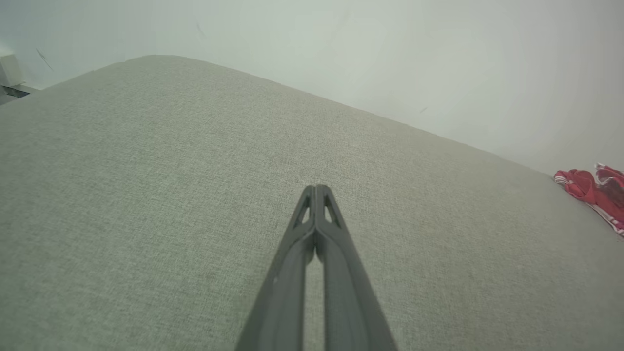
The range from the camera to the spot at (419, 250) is 21.2 centimeters.
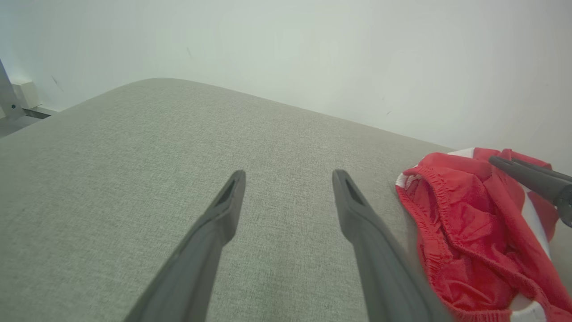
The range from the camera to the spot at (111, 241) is 16.5 centimeters.
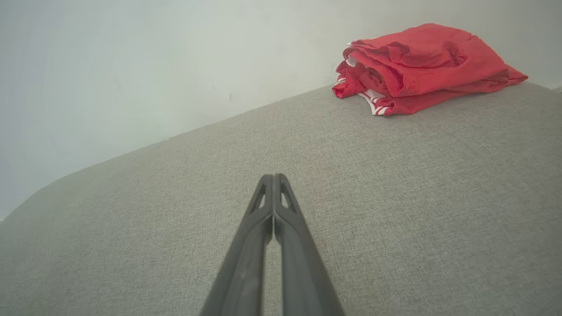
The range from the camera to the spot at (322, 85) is 59.5 centimeters.
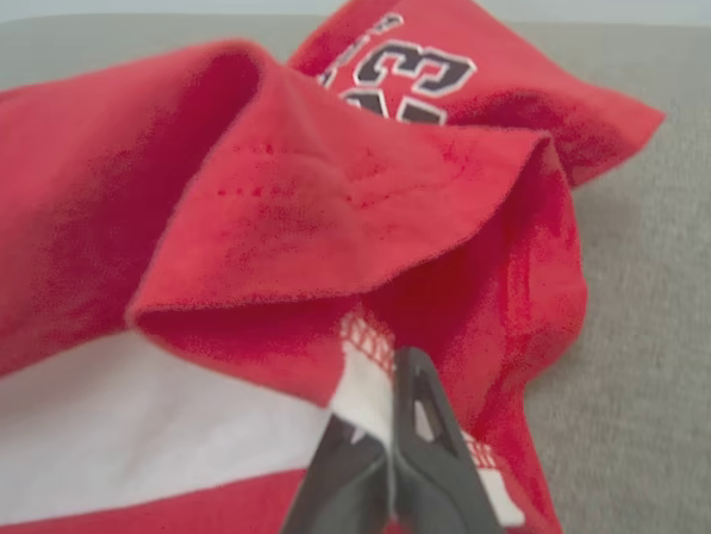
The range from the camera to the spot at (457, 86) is 15.5 centimeters.
